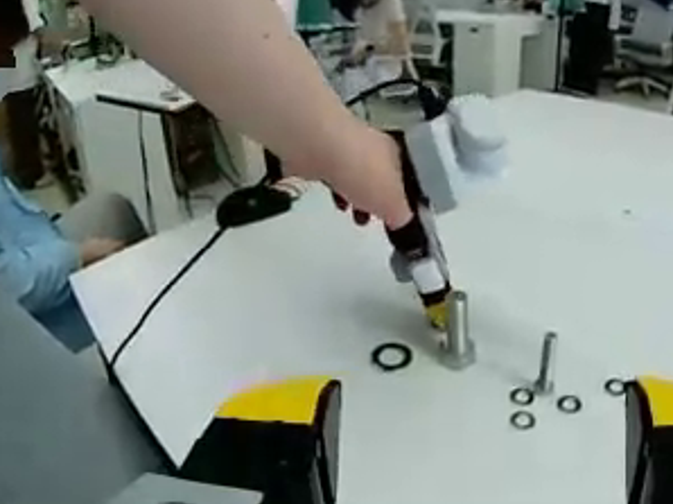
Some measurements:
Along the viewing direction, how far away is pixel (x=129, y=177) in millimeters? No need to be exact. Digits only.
1978
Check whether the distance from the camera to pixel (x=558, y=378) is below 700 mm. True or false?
true
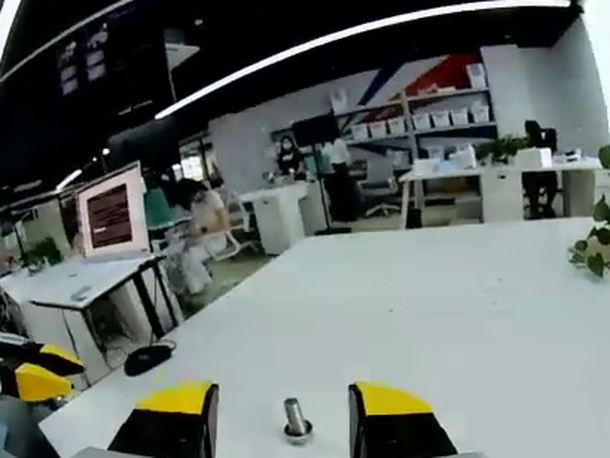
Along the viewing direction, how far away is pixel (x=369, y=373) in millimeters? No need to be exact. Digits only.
444
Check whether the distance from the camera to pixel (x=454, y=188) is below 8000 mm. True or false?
true
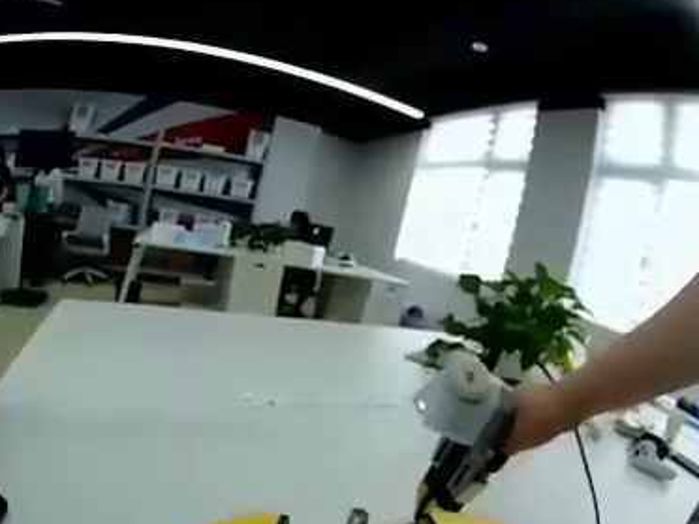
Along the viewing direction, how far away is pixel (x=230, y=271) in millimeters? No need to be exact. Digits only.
3273
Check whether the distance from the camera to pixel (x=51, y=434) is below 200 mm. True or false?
false
